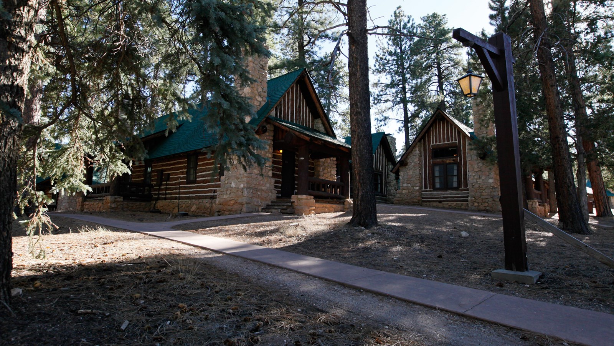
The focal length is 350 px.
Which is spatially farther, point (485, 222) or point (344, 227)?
point (485, 222)

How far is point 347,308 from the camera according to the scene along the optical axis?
3.94 m

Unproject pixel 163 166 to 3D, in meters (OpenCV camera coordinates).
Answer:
(-8.07, -0.36, 19.53)

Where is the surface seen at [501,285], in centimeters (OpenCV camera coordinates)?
(278, 161, 496)

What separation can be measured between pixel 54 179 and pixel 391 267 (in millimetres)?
6529

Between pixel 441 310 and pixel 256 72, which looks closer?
pixel 441 310

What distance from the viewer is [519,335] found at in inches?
130

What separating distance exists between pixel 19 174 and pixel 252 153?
3939mm

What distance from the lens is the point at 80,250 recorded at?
246 inches

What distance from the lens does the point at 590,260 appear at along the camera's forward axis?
6.39 meters

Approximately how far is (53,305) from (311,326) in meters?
2.45

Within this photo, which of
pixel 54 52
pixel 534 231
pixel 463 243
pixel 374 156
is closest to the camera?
pixel 54 52

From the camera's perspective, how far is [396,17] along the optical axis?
33875 millimetres

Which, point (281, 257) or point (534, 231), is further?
point (534, 231)

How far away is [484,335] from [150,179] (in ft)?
66.7

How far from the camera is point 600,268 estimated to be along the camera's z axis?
5.80m

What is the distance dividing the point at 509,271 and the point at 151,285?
16.7 ft

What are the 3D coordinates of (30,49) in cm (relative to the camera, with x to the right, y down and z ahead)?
(-290, -130, 365)

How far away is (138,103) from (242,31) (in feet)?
9.12

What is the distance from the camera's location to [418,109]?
32250 millimetres

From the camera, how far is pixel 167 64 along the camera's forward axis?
263 inches

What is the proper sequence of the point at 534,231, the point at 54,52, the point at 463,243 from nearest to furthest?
1. the point at 54,52
2. the point at 463,243
3. the point at 534,231

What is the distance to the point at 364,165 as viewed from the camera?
9.61 metres
